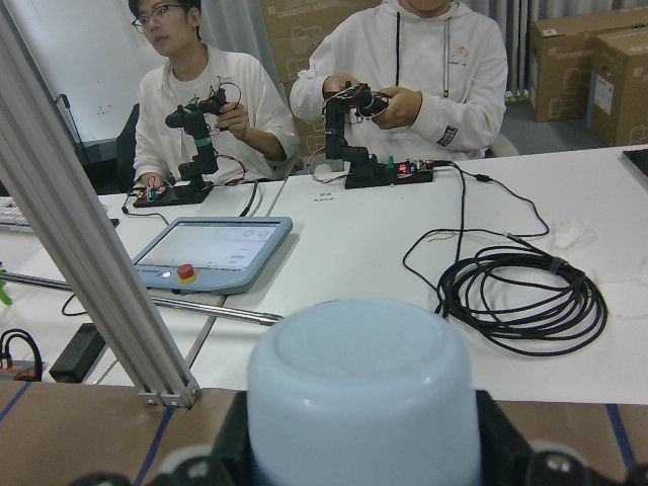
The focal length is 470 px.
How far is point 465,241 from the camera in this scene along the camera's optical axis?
83.9cm

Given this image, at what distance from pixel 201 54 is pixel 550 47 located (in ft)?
6.567

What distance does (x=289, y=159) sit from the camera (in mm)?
1526

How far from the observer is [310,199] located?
106.6cm

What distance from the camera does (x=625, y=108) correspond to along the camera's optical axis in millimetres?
2212

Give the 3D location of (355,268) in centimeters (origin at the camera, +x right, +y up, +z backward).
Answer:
(5.3, -4.6, -83.5)

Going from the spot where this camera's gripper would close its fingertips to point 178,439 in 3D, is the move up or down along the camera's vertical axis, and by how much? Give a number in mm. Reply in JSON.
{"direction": "down", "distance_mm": 163}

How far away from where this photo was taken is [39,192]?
39.7 centimetres

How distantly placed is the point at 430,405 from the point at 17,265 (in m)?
1.226

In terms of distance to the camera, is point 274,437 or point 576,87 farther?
point 576,87

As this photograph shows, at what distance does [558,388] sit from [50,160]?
594 mm

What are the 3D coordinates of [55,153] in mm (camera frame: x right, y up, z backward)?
(-218, 72, -378)

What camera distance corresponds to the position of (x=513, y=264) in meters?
0.756

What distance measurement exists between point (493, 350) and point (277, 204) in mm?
608

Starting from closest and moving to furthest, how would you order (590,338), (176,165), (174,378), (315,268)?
(174,378), (590,338), (315,268), (176,165)

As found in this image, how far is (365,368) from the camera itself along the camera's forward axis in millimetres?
109

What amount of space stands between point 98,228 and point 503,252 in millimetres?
615

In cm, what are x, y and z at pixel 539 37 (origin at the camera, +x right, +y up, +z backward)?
(118.9, 114.6, -262.2)

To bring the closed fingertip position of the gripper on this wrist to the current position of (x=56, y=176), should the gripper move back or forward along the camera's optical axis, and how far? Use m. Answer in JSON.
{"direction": "forward", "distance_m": 0.224}

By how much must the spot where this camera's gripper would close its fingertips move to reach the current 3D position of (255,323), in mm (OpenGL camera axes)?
(-122, -69, -580)

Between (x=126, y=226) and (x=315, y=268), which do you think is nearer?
(x=315, y=268)

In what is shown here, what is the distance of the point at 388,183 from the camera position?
1052 millimetres

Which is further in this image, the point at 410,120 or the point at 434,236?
the point at 410,120

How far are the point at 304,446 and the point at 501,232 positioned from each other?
0.804 m

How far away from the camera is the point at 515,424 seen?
46.6 centimetres

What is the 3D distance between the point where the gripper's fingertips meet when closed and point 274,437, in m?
0.058

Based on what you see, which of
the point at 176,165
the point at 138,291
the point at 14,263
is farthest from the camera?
the point at 176,165
